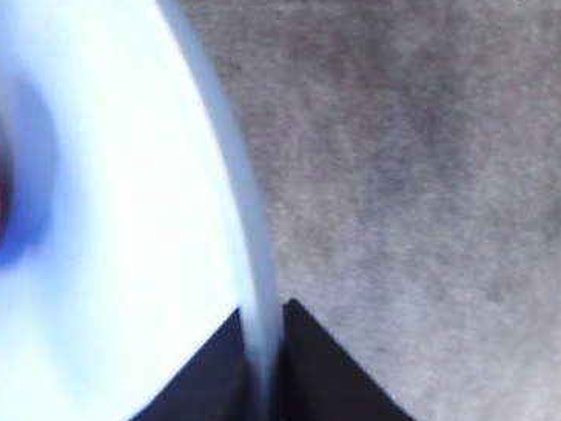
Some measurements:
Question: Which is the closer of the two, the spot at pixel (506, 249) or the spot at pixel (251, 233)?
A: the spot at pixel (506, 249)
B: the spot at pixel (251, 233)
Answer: B

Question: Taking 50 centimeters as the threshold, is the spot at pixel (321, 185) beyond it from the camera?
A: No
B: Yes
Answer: A

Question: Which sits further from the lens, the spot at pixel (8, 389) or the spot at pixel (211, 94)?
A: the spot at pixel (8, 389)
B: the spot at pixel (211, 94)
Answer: A

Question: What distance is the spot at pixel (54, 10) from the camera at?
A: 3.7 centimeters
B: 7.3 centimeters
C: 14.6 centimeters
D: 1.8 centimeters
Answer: C

